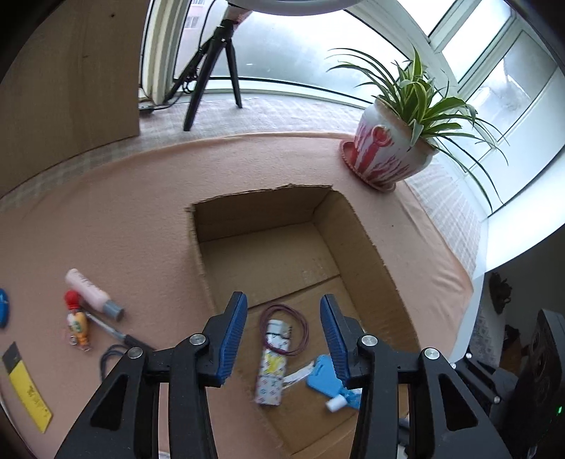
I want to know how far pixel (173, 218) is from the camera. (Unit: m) About 0.217 m.
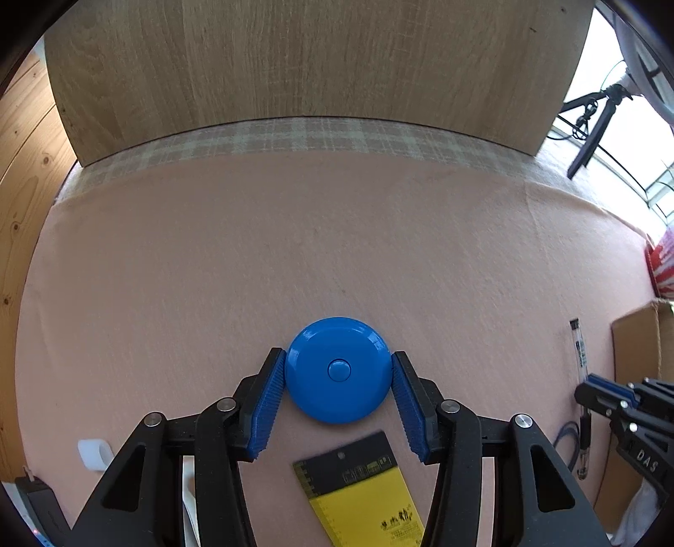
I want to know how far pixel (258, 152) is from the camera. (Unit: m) About 0.165 m.
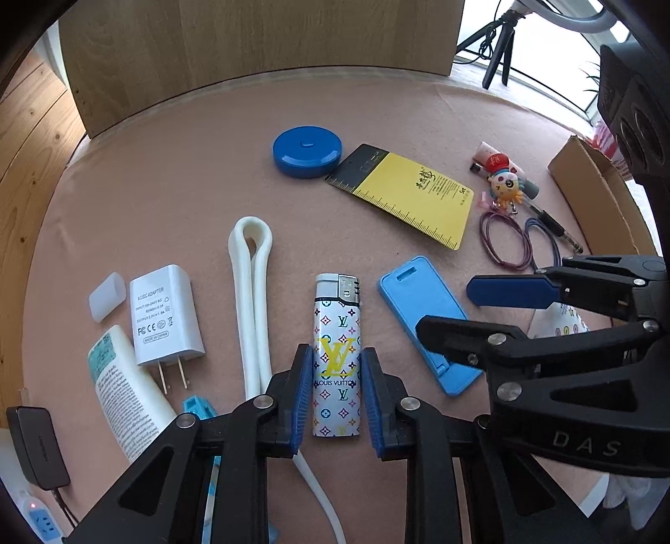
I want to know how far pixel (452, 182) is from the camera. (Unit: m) About 0.149 m.
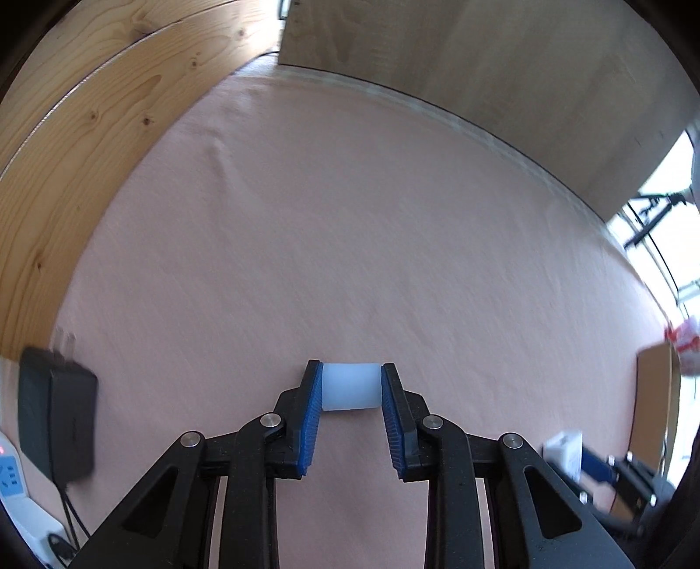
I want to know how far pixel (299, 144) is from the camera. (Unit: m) About 0.167 m.
